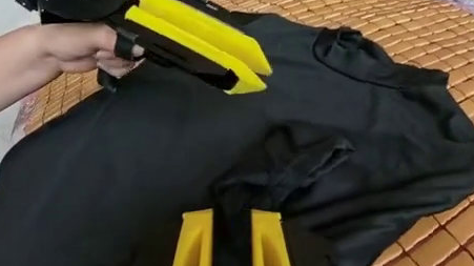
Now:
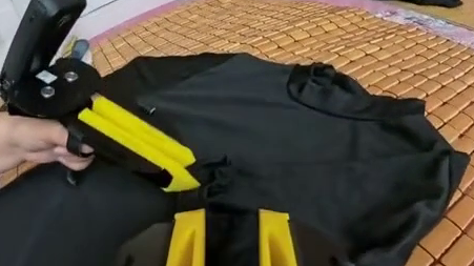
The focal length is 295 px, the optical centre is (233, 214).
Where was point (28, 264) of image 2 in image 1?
[52, 204]
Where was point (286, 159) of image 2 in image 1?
[306, 117]
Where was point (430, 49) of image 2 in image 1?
[461, 26]
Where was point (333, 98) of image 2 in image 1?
[358, 62]
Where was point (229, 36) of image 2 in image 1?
out of view
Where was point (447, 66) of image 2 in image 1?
out of view
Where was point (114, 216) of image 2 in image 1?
[136, 161]
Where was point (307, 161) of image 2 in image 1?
[326, 120]
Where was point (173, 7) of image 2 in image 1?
out of view
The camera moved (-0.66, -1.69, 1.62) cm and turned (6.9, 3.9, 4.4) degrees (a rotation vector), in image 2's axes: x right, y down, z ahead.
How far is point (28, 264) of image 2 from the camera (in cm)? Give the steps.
Match in image 1: (52, 204)
Lens distortion: too large to triangulate
Estimated depth: about 36.4 cm
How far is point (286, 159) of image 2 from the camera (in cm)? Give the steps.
Match in image 1: (306, 117)
Lens distortion: small
Corrected for the turn = (306, 117) rotated by (-6.9, -3.9, -4.4) degrees = (277, 152)
Shift in x = 277 - 286 = -9 px, too small to triangulate
Estimated depth: about 37.6 cm
